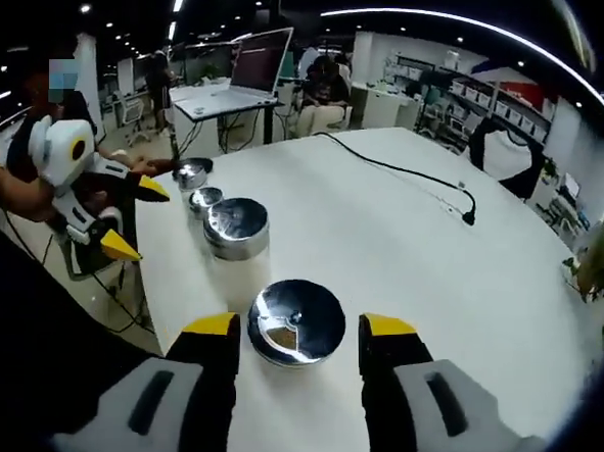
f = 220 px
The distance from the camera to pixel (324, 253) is 12 in.
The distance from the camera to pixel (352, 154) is 24 in.
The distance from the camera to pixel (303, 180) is 18 in.
